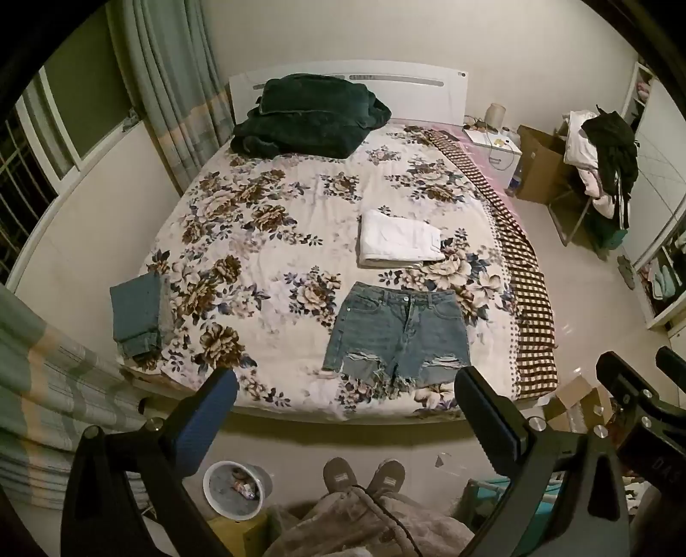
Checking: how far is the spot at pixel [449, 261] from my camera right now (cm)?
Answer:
91.1 cm.
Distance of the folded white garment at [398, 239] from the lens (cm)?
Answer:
93.3 cm.
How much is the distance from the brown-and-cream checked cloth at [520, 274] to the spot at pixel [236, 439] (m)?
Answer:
1.435 m.
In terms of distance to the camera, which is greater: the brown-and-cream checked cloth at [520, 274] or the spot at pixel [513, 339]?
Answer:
The brown-and-cream checked cloth at [520, 274].
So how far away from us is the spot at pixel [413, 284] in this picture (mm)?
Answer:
874 mm.
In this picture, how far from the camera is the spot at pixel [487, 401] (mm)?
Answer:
91 mm.
